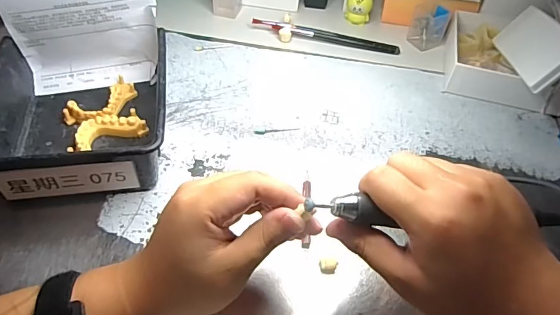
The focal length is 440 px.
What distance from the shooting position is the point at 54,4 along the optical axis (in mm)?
421

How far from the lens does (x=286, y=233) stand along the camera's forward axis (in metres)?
0.277

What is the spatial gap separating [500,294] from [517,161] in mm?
247

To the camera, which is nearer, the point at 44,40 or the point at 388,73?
the point at 44,40

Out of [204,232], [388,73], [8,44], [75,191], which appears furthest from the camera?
[388,73]

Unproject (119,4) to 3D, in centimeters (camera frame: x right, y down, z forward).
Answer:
(-16.5, -15.6, 43.6)

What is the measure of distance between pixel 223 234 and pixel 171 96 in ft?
0.839

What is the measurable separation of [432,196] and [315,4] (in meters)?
0.450

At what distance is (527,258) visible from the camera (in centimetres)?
25.7

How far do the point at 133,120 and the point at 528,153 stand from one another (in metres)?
0.405

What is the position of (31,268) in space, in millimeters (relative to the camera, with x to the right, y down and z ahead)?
(-199, 88, 350)

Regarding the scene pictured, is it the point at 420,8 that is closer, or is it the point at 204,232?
the point at 204,232

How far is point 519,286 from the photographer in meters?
0.249

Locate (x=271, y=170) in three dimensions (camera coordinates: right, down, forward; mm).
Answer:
(-9, 12, 425)

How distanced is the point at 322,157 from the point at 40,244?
263 mm

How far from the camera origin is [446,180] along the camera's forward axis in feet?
0.863

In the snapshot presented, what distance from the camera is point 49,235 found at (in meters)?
0.371

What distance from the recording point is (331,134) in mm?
464

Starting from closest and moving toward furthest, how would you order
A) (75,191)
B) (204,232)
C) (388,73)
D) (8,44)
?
(204,232), (75,191), (8,44), (388,73)

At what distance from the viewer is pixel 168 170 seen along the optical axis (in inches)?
16.64

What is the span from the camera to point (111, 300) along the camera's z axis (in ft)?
0.908

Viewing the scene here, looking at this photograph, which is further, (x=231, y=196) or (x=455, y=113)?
(x=455, y=113)

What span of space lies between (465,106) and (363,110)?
0.117 meters
